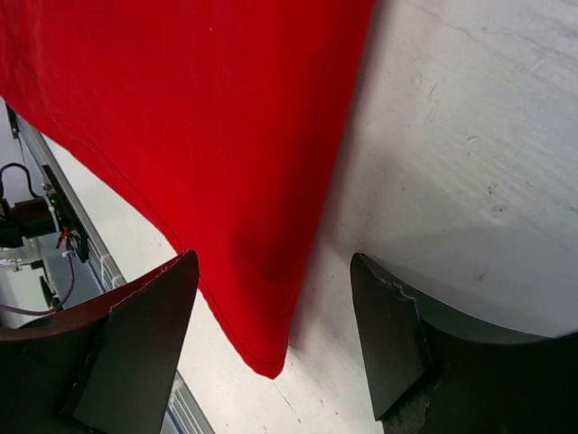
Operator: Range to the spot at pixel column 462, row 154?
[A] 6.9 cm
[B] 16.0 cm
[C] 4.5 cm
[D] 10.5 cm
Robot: D
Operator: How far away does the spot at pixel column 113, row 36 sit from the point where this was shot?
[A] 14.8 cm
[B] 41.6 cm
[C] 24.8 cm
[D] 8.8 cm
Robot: C
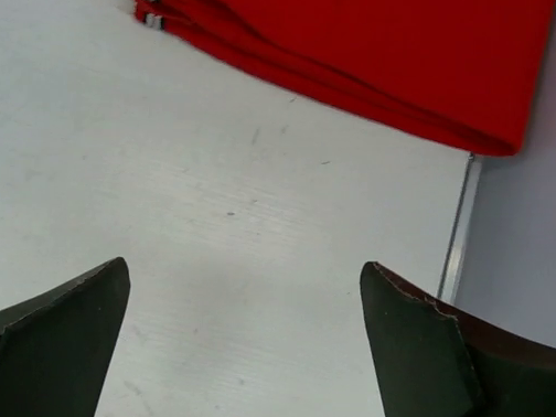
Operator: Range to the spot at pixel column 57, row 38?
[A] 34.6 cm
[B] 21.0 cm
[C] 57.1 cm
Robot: A
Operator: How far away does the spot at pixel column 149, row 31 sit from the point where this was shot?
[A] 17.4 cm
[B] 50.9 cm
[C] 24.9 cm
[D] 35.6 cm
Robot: D
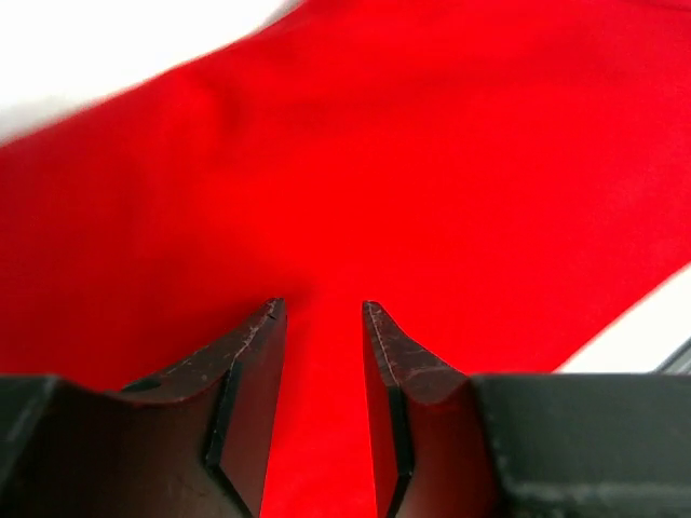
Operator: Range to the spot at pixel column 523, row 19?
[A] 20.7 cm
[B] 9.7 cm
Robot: A
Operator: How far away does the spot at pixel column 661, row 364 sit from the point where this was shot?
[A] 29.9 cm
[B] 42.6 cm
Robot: B
